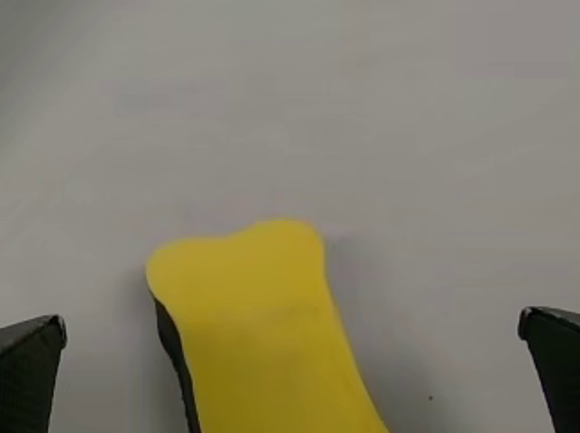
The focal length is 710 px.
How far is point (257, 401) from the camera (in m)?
0.128
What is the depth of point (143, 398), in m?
0.145
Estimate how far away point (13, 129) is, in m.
0.193
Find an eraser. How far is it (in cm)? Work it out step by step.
Location: (270, 394)
Endpoints: (189, 424), (365, 385)
Size in the image = √((365 − 189)² + (424 − 385)²) = 180 px
True size ≈ 3.3 cm
Distance = focal length × true size / size in the image = 710 × 3.3 / 180 = 13.0 cm
